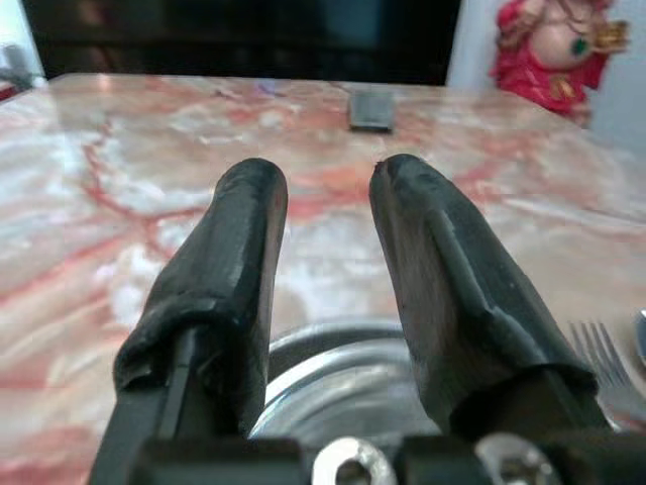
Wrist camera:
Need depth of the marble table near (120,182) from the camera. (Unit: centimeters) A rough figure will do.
It's roughly 39 centimeters from the lens.
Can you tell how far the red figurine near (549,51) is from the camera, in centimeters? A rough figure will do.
Looks like 101 centimeters.
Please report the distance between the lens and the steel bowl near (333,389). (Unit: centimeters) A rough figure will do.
16 centimeters.
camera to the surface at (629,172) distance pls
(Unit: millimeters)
Somewhere near 482 millimeters.
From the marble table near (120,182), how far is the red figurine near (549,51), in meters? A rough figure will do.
Around 1.07 meters.
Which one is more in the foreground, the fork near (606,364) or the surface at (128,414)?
The surface at (128,414), I think.
